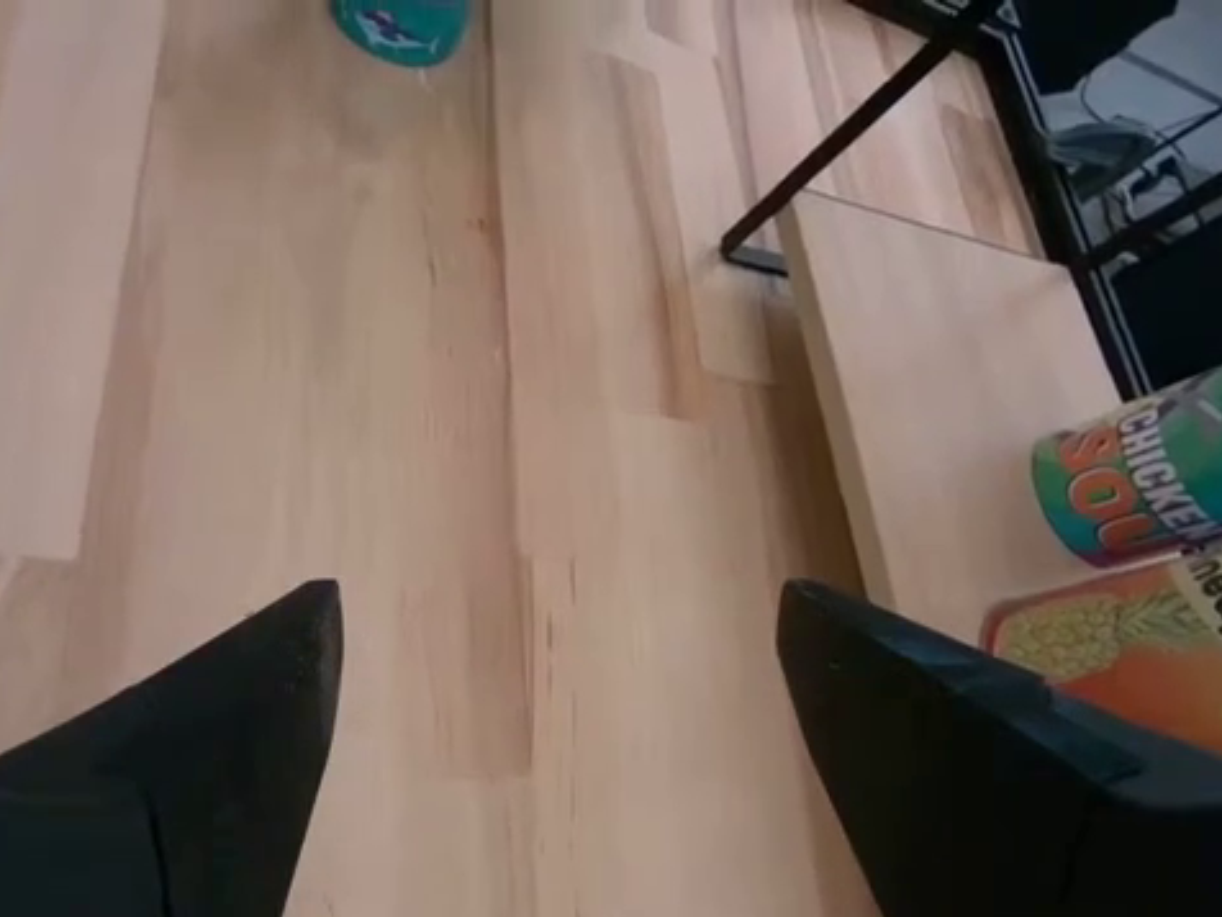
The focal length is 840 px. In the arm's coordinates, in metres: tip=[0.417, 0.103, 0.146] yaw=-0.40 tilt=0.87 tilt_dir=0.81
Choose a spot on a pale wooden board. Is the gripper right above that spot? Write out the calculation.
Pale wooden board: pixel (6, 412)
Where the gripper would land: (317, 748)
Error right in the picture: about -0.101 m
Error up in the picture: about 0.088 m
Picture right, in the arm's axes = (cos(yaw), sin(yaw)) = (cos(-0.40), sin(-0.40)) = (0.921, -0.389)
Picture up, in the arm's axes = (-sin(yaw), cos(yaw)) = (0.389, 0.921)
Move = error right * picture right + error up * picture up = -0.101 * (0.921, -0.389) + 0.088 * (0.389, 0.921) = (-0.059, 0.120) m
Goal = tip + move = (0.417, 0.103) + (-0.059, 0.120) = (0.358, 0.223) m
Distance to move = sqrt((-0.059)^2 + 0.120^2) = 0.134 m
Lined up (within 0.02 m)? 0.134 >= 0.02, so no
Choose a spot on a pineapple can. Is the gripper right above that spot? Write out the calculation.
Pineapple can: pixel (1177, 640)
Where the gripper would land: (317, 748)
Error right in the picture: about 0.233 m
Error up in the picture: about 0.030 m
Picture right, in the arm's axes = (cos(yaw), sin(yaw)) = (cos(-0.40), sin(-0.40)) = (0.921, -0.389)
Picture up, in the arm's axes = (-sin(yaw), cos(yaw)) = (0.389, 0.921)
Move = error right * picture right + error up * picture up = 0.233 * (0.921, -0.389) + 0.030 * (0.389, 0.921) = (0.226, -0.063) m
Goal = tip + move = (0.417, 0.103) + (0.226, -0.063) = (0.643, 0.040) m
Distance to move = sqrt(0.226^2 + (-0.063)^2) = 0.235 m
Lined up (within 0.02 m)? 0.235 >= 0.02, so no
